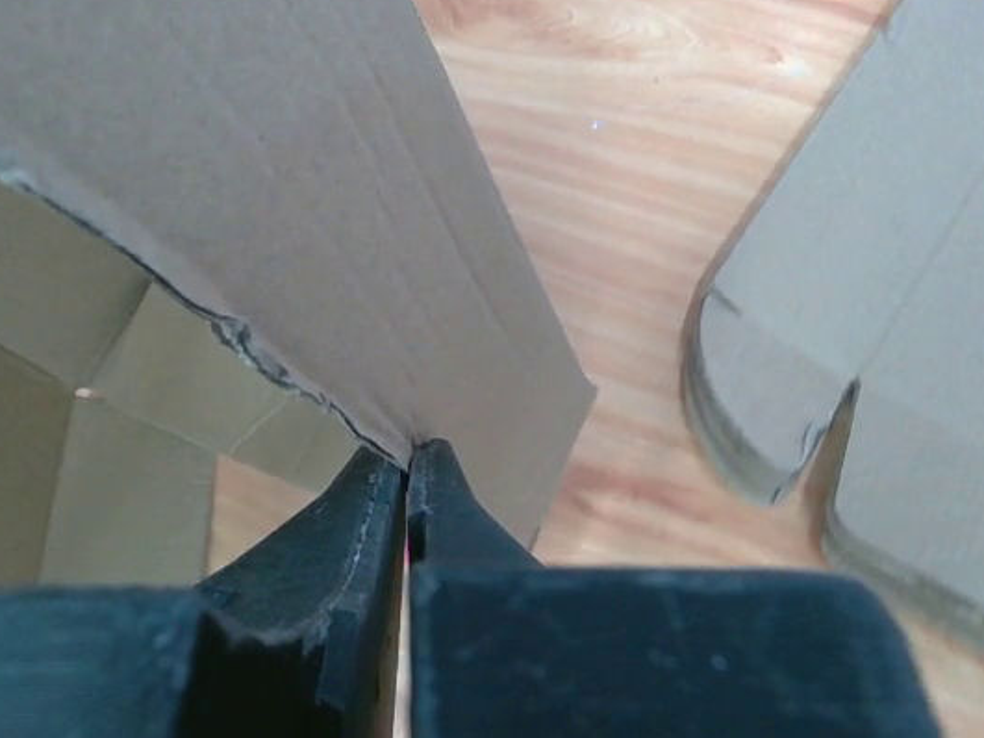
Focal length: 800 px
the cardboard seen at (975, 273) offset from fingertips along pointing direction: 12.0 centimetres.
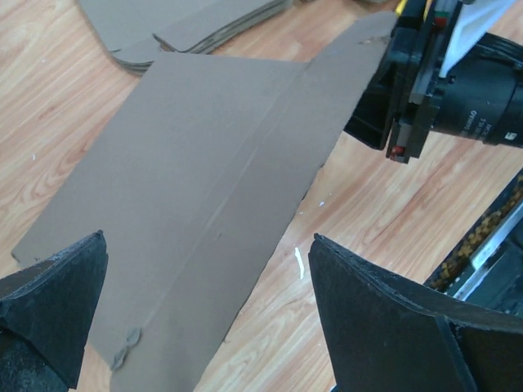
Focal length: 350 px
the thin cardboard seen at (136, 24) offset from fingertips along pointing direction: 36.0 centimetres.
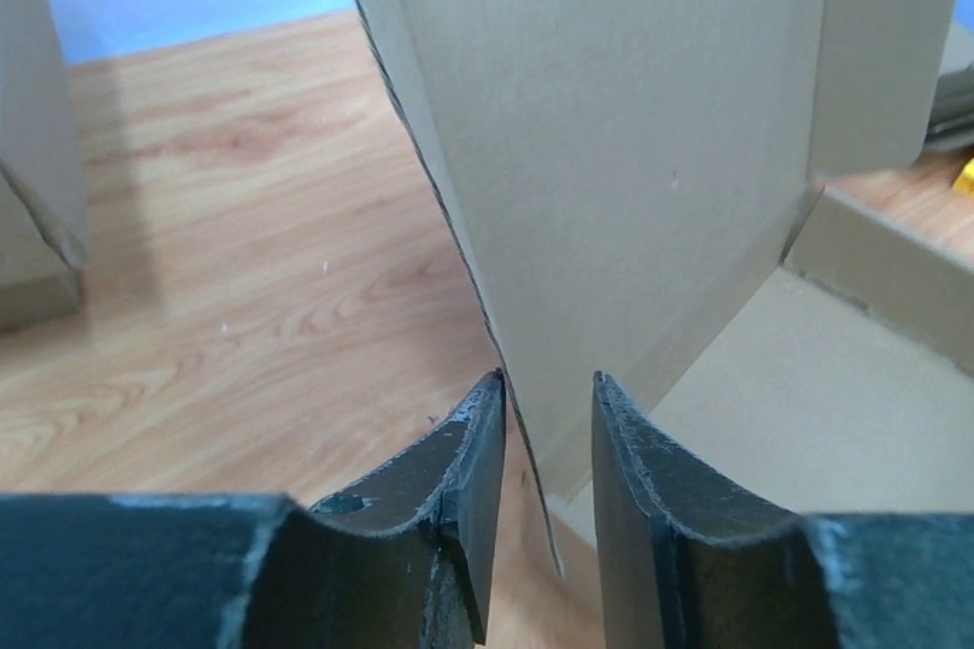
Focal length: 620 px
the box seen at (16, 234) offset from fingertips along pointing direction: 9.4 centimetres.
